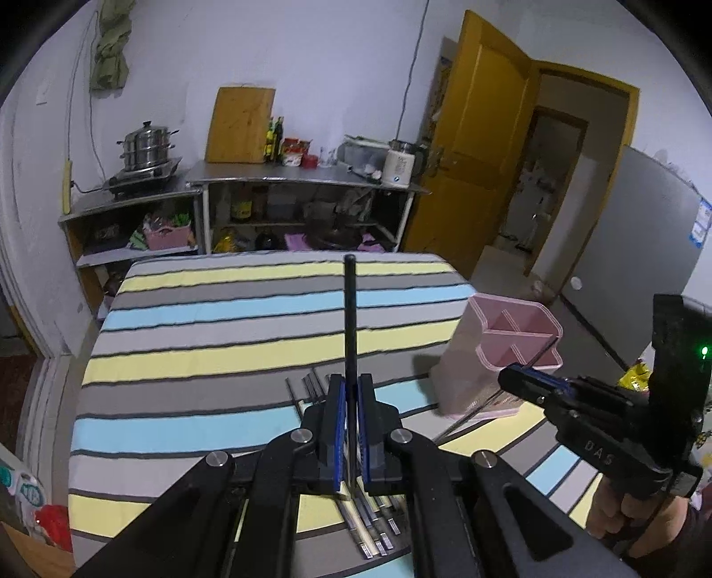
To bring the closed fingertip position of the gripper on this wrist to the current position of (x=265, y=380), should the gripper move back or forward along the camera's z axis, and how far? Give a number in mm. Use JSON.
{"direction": "forward", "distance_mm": 193}

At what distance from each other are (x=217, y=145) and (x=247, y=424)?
142.9 cm

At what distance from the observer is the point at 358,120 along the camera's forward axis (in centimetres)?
134.0

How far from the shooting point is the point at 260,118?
43.08 inches

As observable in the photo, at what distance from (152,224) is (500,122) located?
6.651ft

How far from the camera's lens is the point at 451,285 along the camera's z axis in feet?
1.983

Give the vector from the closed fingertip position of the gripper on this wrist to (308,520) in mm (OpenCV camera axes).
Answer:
(-42, 168, 74)

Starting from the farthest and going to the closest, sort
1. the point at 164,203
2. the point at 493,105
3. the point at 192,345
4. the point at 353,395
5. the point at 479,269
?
the point at 479,269
the point at 493,105
the point at 164,203
the point at 192,345
the point at 353,395

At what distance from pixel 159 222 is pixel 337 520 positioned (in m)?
1.233

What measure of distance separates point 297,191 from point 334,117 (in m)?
0.503

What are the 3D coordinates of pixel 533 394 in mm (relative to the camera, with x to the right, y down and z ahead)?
(120, 56, 146)

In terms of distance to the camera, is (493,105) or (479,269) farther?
(479,269)

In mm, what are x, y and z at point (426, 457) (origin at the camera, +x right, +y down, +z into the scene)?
(22, 43, 69)

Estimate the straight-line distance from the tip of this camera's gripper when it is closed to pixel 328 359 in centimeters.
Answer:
24.4

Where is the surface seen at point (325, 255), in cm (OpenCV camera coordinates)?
(-6.0, -12.0, 58.9)

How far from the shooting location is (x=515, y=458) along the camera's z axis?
284mm

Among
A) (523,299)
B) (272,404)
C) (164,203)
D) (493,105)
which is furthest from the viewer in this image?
(523,299)

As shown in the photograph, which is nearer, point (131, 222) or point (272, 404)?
point (272, 404)

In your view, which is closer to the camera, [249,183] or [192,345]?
[192,345]

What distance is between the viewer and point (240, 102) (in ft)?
3.318

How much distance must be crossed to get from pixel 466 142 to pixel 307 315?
1513 mm

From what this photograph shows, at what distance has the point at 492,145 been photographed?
4.455 ft

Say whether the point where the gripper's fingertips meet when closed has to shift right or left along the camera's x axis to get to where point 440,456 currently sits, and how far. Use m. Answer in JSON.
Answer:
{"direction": "right", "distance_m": 0.026}

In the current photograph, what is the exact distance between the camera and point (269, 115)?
1104mm

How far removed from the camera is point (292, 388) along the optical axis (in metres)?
0.324

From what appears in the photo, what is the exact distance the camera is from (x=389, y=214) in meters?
1.573

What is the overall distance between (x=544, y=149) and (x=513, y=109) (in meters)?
2.146
